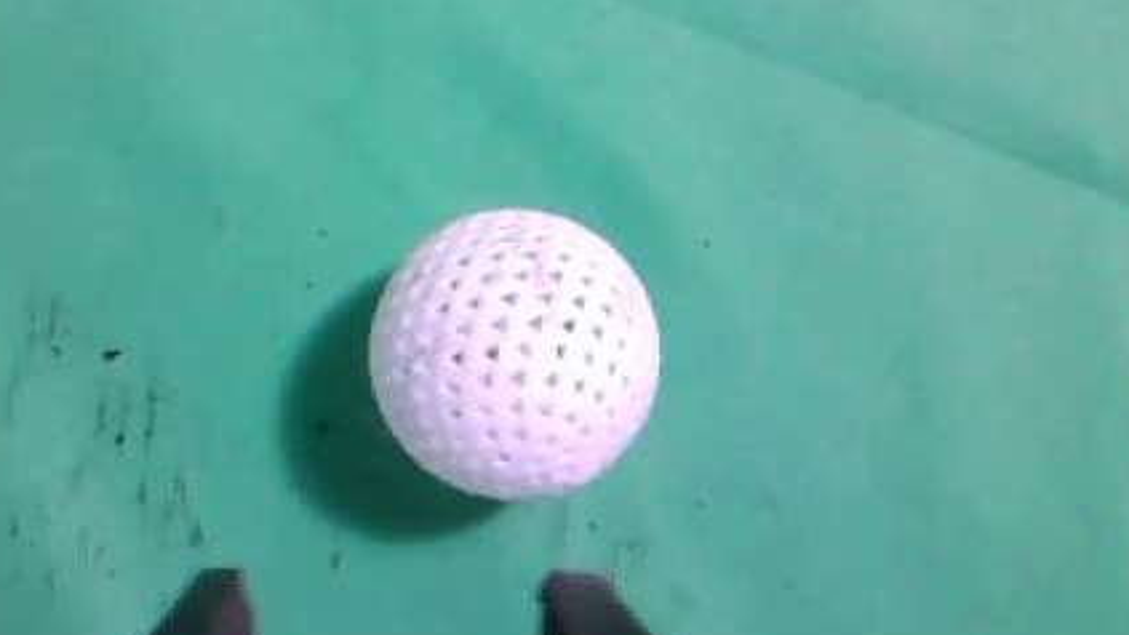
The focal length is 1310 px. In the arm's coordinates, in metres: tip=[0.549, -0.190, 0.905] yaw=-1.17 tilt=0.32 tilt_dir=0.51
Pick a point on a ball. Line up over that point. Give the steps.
Ball: pixel (513, 356)
Where the gripper would land: (393, 426)
Gap right in the picture: about 0.016 m
Gap up in the picture: about 0.010 m
Picture right, in the arm's axes = (cos(yaw), sin(yaw)) = (cos(-1.17), sin(-1.17)) = (0.390, -0.921)
Picture up, in the arm's axes = (-sin(yaw), cos(yaw)) = (0.921, 0.390)
Move = gap right * picture right + gap up * picture up = 0.016 * (0.390, -0.921) + 0.010 * (0.921, 0.390) = (0.015, -0.011) m
New position = tip + move = (0.549, -0.190) + (0.015, -0.011) = (0.564, -0.201) m
Length of the move = sqrt(0.015^2 + (-0.011)^2) = 0.019 m
Lined up to begin with (within 0.02 m)? 0.019 < 0.02, so yes
